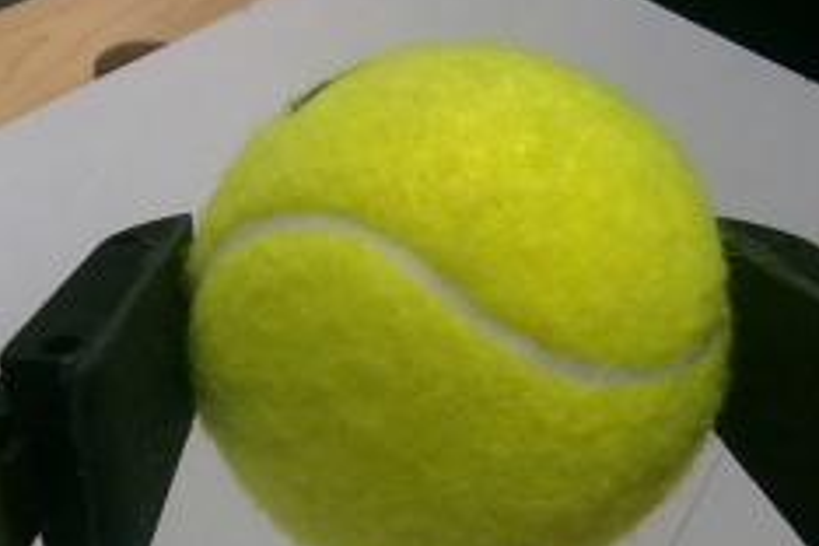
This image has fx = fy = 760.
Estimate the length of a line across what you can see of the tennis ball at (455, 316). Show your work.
Real size ≈ 6.4 cm
Endpoints: (194, 316), (726, 316)
Size in the image = 726 - 194 = 532 px
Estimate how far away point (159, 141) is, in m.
0.314
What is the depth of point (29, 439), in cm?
7.7
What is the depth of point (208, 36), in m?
0.363
